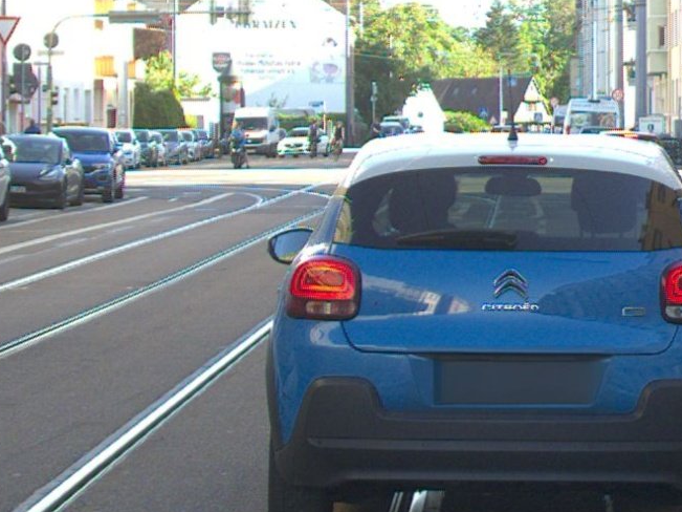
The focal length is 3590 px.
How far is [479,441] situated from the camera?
11.8 meters

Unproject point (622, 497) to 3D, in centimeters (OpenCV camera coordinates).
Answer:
(97, 83, 1240)

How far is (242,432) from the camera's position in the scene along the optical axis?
692 inches

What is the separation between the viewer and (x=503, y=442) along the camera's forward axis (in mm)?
11777

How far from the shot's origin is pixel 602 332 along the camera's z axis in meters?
11.8

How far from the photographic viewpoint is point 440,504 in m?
12.6

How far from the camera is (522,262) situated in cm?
1191

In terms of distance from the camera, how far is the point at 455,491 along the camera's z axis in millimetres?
11914

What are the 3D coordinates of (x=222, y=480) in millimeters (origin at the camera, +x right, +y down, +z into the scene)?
(-498, 942, 15308)

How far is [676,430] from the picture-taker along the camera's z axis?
11.8 metres

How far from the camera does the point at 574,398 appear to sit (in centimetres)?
1176
